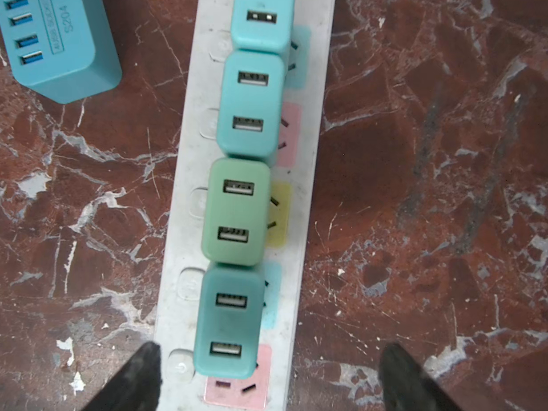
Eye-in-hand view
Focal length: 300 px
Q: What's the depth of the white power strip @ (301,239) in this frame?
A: about 17.0 centimetres
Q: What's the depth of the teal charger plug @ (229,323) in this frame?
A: about 12.4 centimetres
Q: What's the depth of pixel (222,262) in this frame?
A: about 12.6 centimetres
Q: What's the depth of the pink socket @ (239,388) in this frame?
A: about 17.2 centimetres
